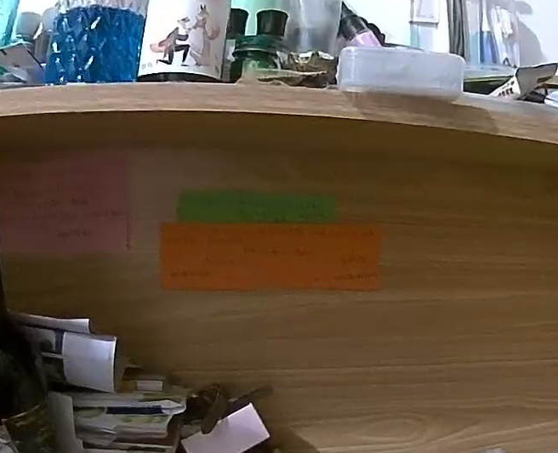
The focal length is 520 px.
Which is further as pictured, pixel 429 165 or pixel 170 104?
pixel 429 165

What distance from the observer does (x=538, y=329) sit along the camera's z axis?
0.514 meters

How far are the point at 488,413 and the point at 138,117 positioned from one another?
0.470 metres

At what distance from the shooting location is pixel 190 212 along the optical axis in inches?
18.71

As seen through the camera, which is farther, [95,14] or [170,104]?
[95,14]

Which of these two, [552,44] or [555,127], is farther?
[552,44]

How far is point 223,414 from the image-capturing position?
419mm

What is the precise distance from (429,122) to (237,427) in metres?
0.294

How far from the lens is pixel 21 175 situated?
454 millimetres

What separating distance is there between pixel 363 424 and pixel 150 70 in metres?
0.397

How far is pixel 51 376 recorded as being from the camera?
1.157ft

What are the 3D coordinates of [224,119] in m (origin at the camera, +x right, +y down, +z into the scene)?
(-0.031, -0.060, 0.286)

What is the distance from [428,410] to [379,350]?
0.090m

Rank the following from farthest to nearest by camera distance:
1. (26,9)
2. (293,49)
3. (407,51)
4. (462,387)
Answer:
(462,387), (26,9), (293,49), (407,51)

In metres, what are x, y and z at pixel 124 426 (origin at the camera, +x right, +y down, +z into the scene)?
(-0.119, 0.141, 0.355)

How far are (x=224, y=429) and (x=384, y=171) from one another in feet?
0.911

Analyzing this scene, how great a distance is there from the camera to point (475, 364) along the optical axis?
1.673 ft

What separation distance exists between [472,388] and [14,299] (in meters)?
0.482

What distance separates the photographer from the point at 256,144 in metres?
0.434

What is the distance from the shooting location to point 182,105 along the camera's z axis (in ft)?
0.843

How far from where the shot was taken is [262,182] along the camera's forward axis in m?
0.479

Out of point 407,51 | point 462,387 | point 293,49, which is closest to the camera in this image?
point 407,51

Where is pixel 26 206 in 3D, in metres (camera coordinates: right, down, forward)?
(-0.241, -0.028, 0.457)
